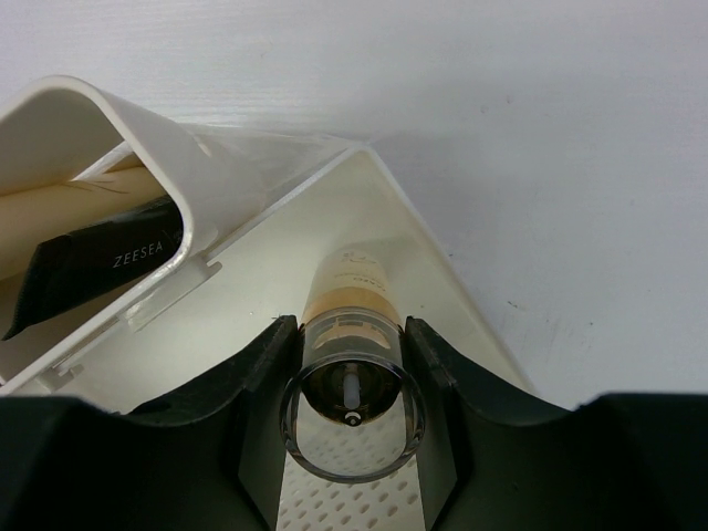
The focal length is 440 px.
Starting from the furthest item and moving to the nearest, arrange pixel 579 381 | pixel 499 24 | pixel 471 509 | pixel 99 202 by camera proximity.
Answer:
pixel 579 381
pixel 499 24
pixel 99 202
pixel 471 509

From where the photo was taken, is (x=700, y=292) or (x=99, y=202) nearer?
(x=99, y=202)

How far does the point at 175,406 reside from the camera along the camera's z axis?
71mm

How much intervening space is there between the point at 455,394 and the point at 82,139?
0.337 ft

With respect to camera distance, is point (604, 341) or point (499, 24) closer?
point (499, 24)

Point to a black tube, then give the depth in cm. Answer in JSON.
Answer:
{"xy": [94, 267], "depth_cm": 9.5}

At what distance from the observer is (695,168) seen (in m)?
0.221

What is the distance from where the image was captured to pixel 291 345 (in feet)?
0.405

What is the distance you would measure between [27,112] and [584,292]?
0.248m

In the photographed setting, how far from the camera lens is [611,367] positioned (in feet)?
0.812

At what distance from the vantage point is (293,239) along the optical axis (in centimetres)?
22.1

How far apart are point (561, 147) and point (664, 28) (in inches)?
2.75

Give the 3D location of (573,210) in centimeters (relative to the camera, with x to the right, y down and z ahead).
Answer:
(11.6, -2.8, 22.5)

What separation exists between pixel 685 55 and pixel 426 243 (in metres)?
0.153

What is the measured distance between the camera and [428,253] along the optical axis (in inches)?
8.89

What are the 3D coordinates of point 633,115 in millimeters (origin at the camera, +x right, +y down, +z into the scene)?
(141, -74, 214)

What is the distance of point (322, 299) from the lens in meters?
0.139

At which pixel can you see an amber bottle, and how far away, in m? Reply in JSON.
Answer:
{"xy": [351, 321], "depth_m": 0.120}

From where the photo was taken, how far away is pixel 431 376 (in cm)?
9.0
